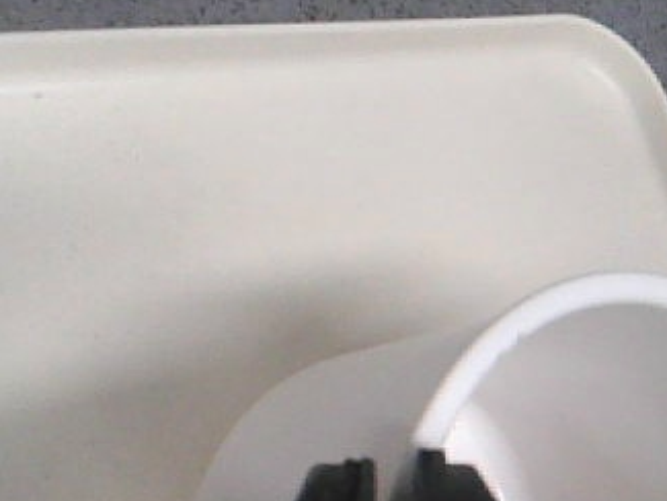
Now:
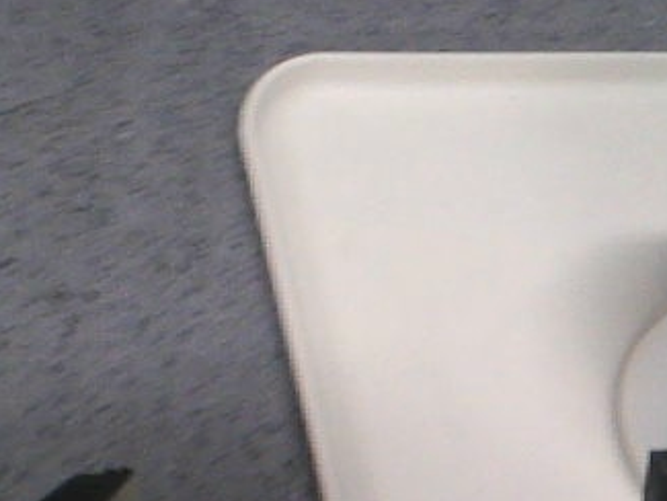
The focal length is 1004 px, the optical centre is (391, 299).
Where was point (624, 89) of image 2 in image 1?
[220, 74]
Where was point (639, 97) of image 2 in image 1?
[241, 86]
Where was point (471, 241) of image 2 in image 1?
out of view
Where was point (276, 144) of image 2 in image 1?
out of view
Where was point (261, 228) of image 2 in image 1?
out of view
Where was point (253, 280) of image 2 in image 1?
out of view
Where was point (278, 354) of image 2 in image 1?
out of view
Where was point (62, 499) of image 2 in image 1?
on the gripper
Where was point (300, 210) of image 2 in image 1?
out of view
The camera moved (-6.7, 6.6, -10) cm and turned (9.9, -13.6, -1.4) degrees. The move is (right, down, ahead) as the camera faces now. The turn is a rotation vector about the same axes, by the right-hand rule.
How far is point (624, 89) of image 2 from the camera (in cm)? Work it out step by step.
Same point in image 1: (220, 74)
Lens distortion: small
Corrected for the turn = (220, 74) rotated by (-9.9, 13.6, 1.4) degrees = (465, 252)
Shift in y = 252 - 89 = 163 px
Pixels from centre = 252 - 299 = -47 px
Depth = (focal length * move down - pixels from centre * move ahead) / shift = (1004 * 6.6 - (-47) * (-10)) / 163 = (6626.4 - 470) / 163 = 6156.4 / 163 = 37.8 cm
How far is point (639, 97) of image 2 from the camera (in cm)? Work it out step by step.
Same point in image 1: (241, 86)
Lens distortion: small
Corrected for the turn = (241, 86) rotated by (-9.9, 13.6, 1.4) degrees = (485, 264)
Shift in y = 264 - 97 = 167 px
Pixels from centre = 264 - 299 = -35 px
Depth = (focal length * move down - pixels from centre * move ahead) / shift = (1004 * 6.6 - (-35) * (-10)) / 167 = (6626.4 - 350) / 167 = 6276.4 / 167 = 37.6 cm
